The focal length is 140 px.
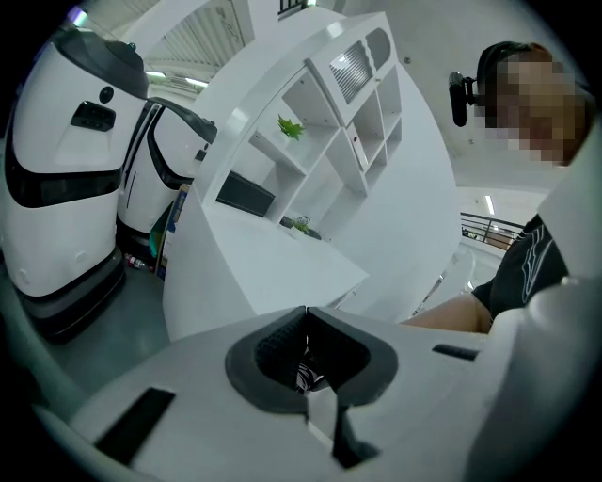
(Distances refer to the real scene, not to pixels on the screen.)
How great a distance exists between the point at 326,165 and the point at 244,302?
1039 millimetres

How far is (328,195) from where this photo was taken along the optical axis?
1.13 m

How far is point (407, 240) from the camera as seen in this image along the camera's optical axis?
1.35 meters

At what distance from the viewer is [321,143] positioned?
0.50 meters

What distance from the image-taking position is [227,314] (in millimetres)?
176

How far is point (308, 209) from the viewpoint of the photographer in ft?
3.54

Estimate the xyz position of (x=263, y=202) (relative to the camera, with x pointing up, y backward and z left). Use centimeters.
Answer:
(12.9, -48.9, 13.8)

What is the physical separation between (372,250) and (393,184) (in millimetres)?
638

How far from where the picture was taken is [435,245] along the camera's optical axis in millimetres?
1542

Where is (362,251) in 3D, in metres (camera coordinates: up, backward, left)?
(-0.120, -1.243, -0.552)

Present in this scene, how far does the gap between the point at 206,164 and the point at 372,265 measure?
1.51m

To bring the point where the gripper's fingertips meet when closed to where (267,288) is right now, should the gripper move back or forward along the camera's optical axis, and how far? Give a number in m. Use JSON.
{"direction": "forward", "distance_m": 0.098}

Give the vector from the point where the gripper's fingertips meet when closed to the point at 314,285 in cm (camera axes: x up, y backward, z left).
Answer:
(-5.3, -20.1, -1.9)

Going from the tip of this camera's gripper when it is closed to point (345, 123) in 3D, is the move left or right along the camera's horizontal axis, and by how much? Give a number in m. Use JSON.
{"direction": "right", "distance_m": 0.160}

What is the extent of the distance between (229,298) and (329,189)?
1.09 m

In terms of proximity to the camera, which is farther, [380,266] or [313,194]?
[380,266]

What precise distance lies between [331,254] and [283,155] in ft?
1.86

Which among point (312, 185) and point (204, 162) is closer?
point (204, 162)

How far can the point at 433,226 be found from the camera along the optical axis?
1410 mm

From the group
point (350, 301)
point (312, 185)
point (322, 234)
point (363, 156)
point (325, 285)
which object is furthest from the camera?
point (350, 301)

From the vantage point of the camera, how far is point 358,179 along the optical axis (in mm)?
860

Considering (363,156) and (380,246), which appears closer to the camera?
(363,156)

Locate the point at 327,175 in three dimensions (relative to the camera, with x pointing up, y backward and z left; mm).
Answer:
(481, -1016, -192)

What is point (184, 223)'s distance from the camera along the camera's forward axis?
38.8 centimetres

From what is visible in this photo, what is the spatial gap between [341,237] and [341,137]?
75.0 cm

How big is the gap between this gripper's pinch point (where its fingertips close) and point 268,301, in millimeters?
97

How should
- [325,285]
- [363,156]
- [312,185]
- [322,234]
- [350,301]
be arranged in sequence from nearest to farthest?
[325,285], [363,156], [312,185], [322,234], [350,301]
